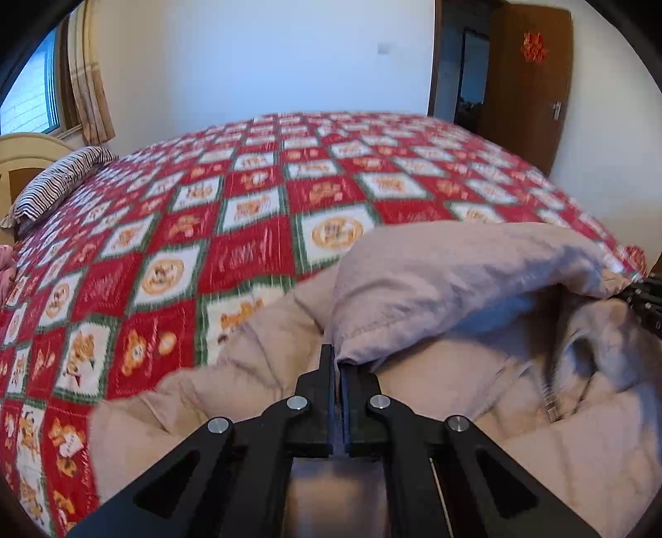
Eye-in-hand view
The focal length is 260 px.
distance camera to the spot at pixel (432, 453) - 6.0 cm
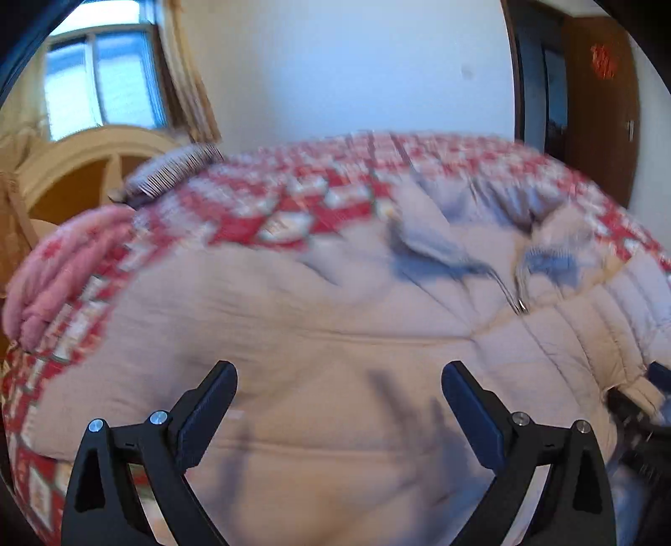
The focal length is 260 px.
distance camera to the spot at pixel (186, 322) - 17.2 cm
